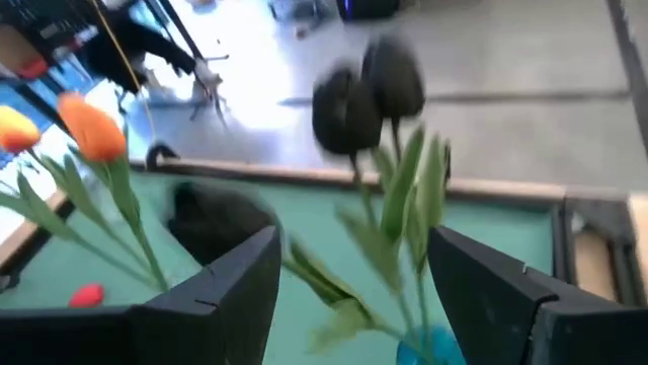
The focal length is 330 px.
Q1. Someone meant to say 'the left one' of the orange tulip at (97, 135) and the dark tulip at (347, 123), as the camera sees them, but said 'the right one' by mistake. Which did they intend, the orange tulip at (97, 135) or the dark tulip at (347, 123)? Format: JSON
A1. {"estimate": "the orange tulip"}

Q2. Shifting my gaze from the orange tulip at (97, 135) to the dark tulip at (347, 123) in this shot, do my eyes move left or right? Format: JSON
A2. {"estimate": "right"}

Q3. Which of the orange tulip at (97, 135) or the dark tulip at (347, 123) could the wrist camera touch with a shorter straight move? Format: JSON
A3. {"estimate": "the dark tulip"}

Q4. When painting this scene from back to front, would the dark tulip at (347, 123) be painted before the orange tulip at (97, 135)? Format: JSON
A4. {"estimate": "no"}

